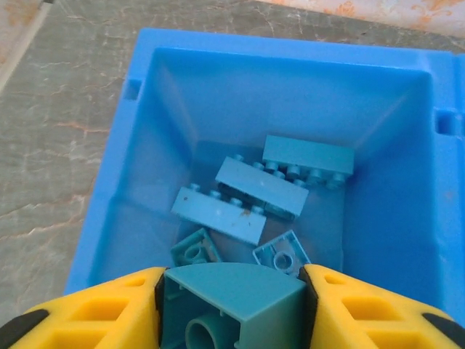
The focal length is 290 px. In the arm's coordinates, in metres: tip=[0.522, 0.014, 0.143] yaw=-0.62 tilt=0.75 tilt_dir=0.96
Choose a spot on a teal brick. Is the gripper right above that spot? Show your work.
Teal brick: at (240, 305)
Going straight down, the gripper lands at: (232, 281)
Gap right in the picture ≈ 0.002 m
Gap up in the picture ≈ -0.005 m
Picture right, in the arm's axes = (cos(yaw), sin(yaw)) = (cos(-0.62), sin(-0.62)) = (0.814, -0.581)
Picture up, in the arm's axes = (-sin(yaw), cos(yaw)) = (0.581, 0.814)
Move = gap right × picture right + gap up × picture up = 0.002 × (0.814, -0.581) + (-0.005) × (0.581, 0.814) = (-0.001, -0.005) m
New position = tip + move = (0.522, 0.014) + (-0.001, -0.005) = (0.521, 0.009) m
Distance to move = √((-0.001)² + (-0.005)²) = 0.005 m
Lined up (within 0.02 m)? 0.005 < 0.02, so yes
